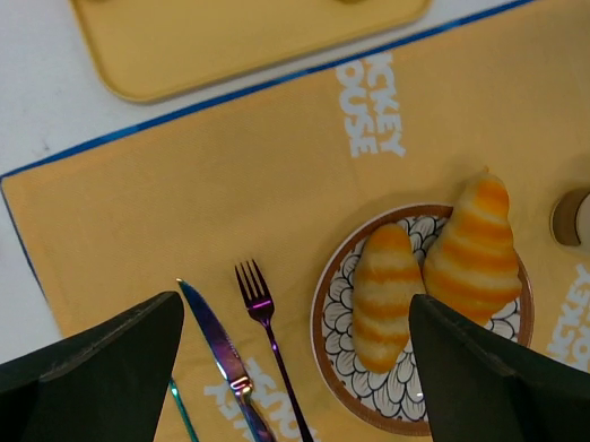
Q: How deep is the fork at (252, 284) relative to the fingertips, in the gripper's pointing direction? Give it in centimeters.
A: Around 14.4 cm.
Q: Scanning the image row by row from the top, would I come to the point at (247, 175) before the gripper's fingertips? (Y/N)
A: Y.
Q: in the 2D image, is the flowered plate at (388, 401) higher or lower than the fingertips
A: Lower.
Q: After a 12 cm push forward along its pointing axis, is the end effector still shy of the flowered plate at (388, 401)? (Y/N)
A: N.
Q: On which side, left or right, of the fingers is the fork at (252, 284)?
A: Left.
